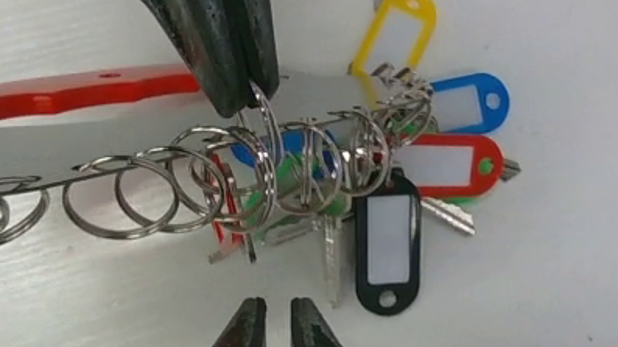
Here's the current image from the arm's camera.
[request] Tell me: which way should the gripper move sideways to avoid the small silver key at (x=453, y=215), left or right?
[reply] left
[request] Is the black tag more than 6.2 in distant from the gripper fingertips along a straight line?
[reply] No
